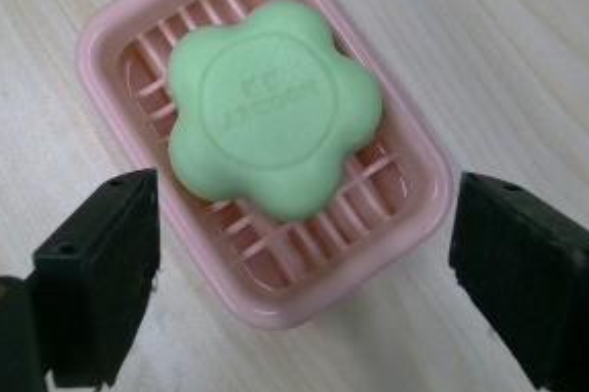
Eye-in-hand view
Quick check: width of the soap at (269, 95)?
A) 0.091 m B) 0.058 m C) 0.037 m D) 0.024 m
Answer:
B
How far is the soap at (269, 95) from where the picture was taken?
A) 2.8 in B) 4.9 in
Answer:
B
